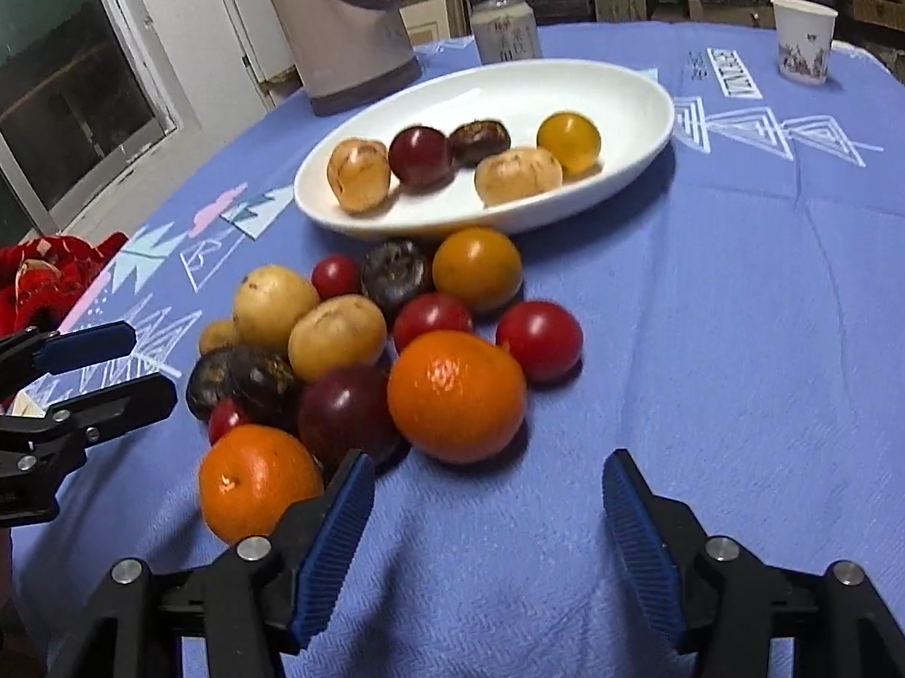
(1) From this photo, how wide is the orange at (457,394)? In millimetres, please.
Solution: 45 mm
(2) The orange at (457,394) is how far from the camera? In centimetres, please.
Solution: 13.5 cm
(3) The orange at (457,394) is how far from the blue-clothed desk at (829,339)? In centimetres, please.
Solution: 15.2 cm
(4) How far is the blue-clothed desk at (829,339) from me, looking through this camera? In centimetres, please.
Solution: 15.1 cm
